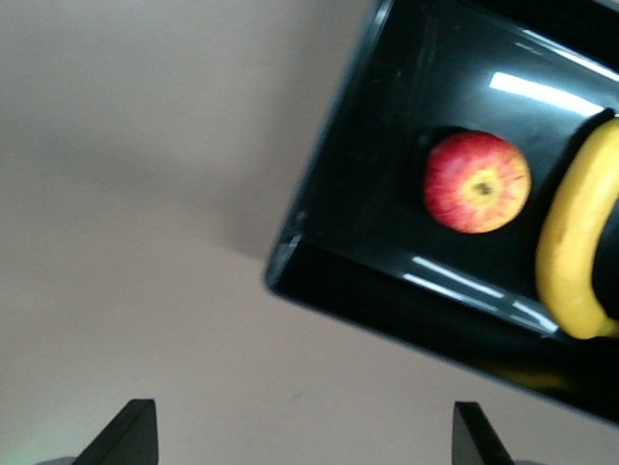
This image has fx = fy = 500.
[request] Which is closest to the camera between the box at (x=436, y=65) and the point at (x=21, y=351)?
[reply] box at (x=436, y=65)
[request] Ranking the point at (x=36, y=357) and the point at (x=130, y=43) by distance from the camera, which comes out farther?
[reply] point at (x=36, y=357)
[request] Figure out whether the point at (x=69, y=373) or the point at (x=396, y=239) is nearer the camera.
[reply] point at (x=396, y=239)
[request] which one is more distant the point at (x=376, y=344) or the point at (x=291, y=57)
[reply] point at (x=376, y=344)
